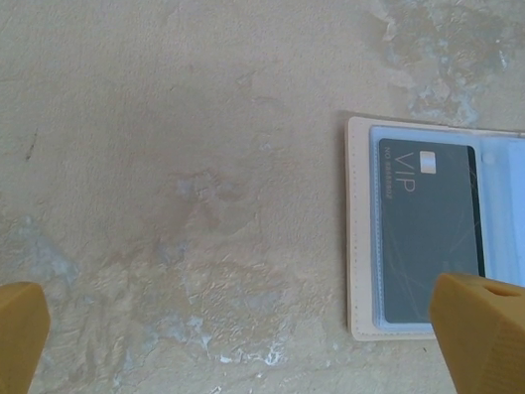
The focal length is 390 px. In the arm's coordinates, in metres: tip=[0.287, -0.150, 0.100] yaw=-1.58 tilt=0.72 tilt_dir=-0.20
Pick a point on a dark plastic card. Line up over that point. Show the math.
Dark plastic card: at (430, 235)
Going straight down, the gripper lands at: (203, 275)
Gap right in the picture ≈ 0.111 m
Gap up in the picture ≈ 0.019 m
Picture right, in the arm's axes = (cos(yaw), sin(yaw)) = (cos(-1.58), sin(-1.58)) = (-0.009, -1.000)
Picture up, in the arm's axes = (-sin(yaw), cos(yaw)) = (1.000, -0.009)
Move = gap right × picture right + gap up × picture up = 0.111 × (-0.009, -1.000) + 0.019 × (1.000, -0.009) = (0.018, -0.111) m
New position = tip + move = (0.287, -0.150) + (0.018, -0.111) = (0.305, -0.261) m
Length of the move = √(0.018² + (-0.111)²) = 0.112 m
Lined up already (within 0.02 m)? 0.112 ≥ 0.02, so no
